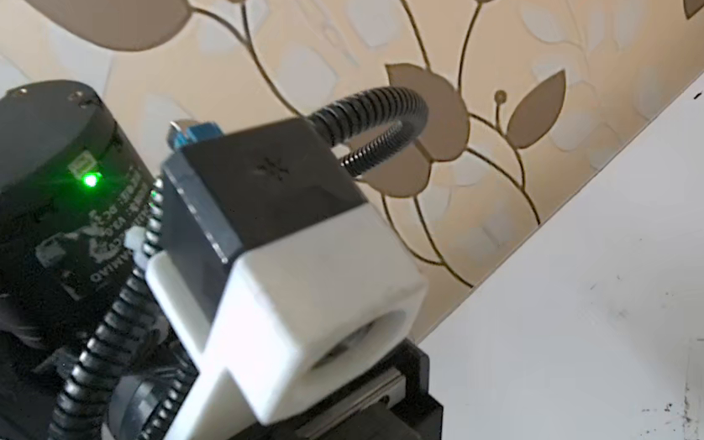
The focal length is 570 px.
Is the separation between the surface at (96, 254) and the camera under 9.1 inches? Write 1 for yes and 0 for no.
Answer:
1
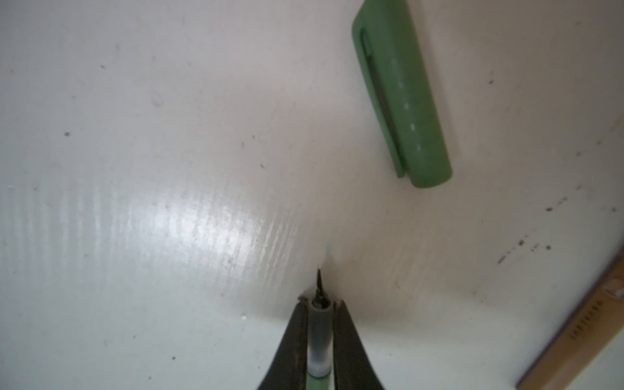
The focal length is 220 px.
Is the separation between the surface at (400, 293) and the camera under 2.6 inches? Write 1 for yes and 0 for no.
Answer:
0
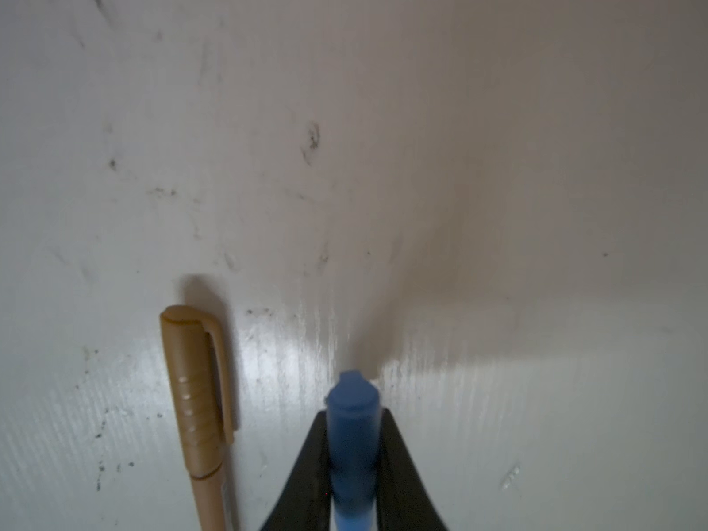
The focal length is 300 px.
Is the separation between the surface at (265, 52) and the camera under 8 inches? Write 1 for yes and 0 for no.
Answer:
1
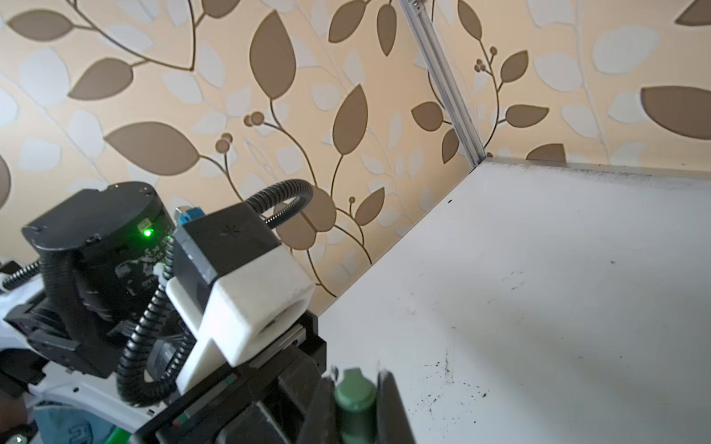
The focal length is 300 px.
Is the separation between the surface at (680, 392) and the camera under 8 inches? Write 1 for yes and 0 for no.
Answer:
0
